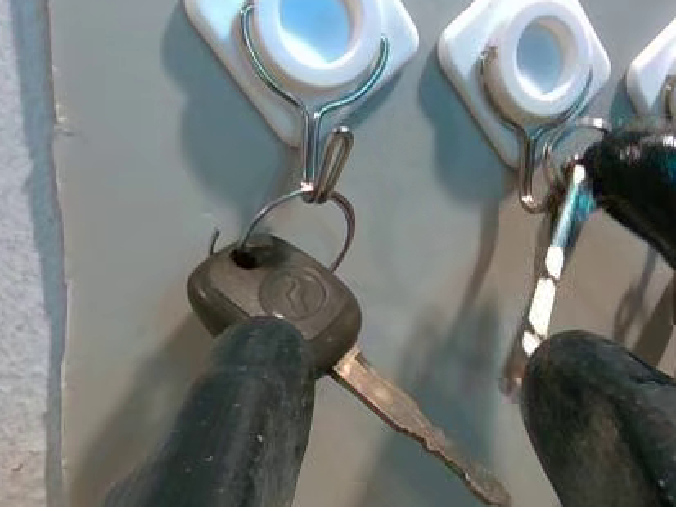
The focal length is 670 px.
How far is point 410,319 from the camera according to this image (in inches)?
6.64

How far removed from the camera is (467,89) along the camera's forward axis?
0.16 metres

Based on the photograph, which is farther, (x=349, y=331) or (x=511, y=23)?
(x=511, y=23)

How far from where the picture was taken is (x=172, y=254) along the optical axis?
0.14m

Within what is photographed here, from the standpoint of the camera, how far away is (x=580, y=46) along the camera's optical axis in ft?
0.56

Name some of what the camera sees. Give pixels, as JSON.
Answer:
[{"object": "silver key", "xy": [544, 285]}]

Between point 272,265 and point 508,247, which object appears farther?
point 508,247

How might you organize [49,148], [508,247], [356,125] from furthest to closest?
[508,247] > [356,125] > [49,148]

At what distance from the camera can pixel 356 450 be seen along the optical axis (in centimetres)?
16.6

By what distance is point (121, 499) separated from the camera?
2.62 inches

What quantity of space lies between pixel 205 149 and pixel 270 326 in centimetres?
5.6

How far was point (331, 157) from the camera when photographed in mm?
154

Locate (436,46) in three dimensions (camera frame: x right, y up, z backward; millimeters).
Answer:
(24, 49, -162)

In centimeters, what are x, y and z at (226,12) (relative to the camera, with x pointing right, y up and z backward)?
(-2.2, 4.8, -13.8)

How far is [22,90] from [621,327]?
0.17 meters

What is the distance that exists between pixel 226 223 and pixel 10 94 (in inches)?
1.87

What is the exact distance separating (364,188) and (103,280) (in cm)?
6.1

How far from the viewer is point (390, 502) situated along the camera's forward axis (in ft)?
0.56
